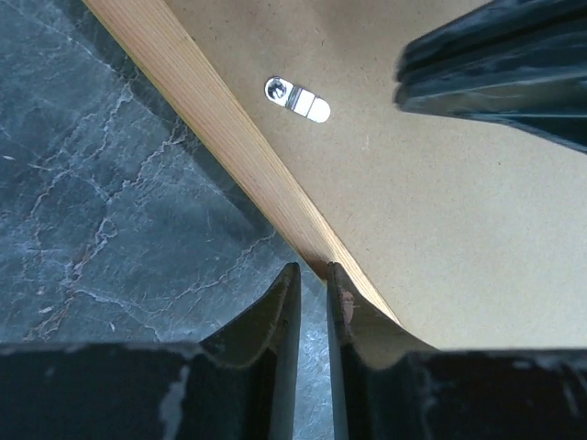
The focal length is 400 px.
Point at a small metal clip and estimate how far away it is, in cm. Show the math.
Pixel: (285, 93)
Edge pixels: (265, 84), (329, 114)
Span in pixels = √((329 − 265)² + (114 − 84)²) = 71 px
Physical span ≈ 2.4 cm
Depth = focal length × physical span / span in pixels = 400 × 2.4 / 71 = 13.5 cm
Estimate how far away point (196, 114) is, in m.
0.11
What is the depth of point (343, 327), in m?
0.09
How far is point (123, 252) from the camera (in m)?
0.13
